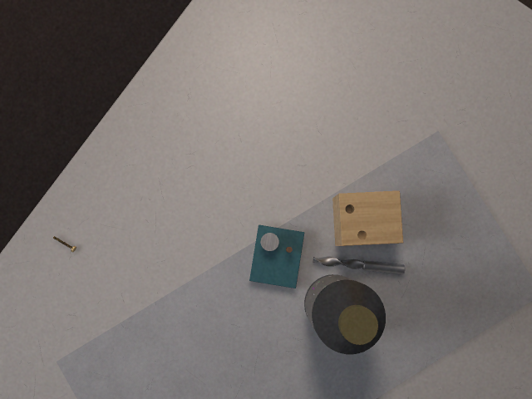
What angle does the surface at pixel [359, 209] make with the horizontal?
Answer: 0 degrees
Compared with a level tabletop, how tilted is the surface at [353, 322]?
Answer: 0 degrees
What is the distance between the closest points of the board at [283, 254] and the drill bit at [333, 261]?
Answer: 0.014 m
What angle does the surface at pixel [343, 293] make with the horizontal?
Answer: 60 degrees
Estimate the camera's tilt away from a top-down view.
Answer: 5 degrees
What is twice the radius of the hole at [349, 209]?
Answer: 0.009 m
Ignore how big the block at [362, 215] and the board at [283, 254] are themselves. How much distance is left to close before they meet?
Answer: 0.034 m
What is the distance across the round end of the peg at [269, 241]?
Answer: 0.019 m
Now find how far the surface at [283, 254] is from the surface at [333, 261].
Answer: 0.055 m
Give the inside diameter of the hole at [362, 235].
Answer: 0.009 m
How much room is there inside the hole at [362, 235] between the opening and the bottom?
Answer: 0.007 m
